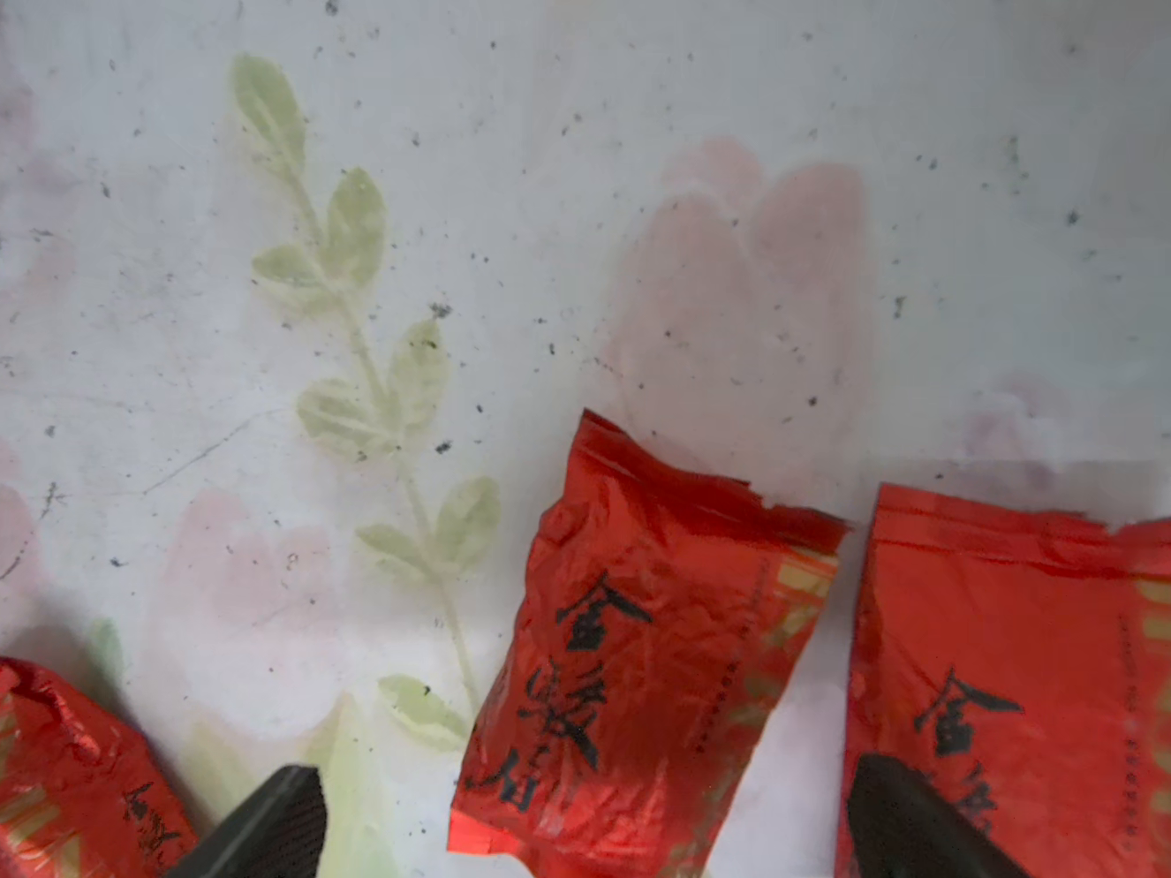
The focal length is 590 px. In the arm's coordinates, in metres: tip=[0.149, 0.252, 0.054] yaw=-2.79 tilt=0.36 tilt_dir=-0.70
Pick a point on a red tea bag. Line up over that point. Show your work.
Red tea bag: at (632, 669)
Going straight down, the gripper lands at: (600, 730)
Offset right in the picture ≈ 0.006 m
Offset up in the picture ≈ 0.011 m
Picture right, in the arm's axes = (cos(yaw), sin(yaw)) = (cos(-2.79), sin(-2.79)) = (-0.939, -0.344)
Picture up, in the arm's axes = (-sin(yaw), cos(yaw)) = (0.344, -0.939)
Move = offset right × picture right + offset up × picture up = 0.006 × (-0.939, -0.344) + 0.011 × (0.344, -0.939) = (-0.002, -0.012) m
Goal = tip + move = (0.149, 0.252) + (-0.002, -0.012) = (0.147, 0.240) m
Distance to move = √((-0.002)² + (-0.012)²) = 0.012 m
Lined up before the move (within 0.02 m)? 0.012 < 0.02, so yes
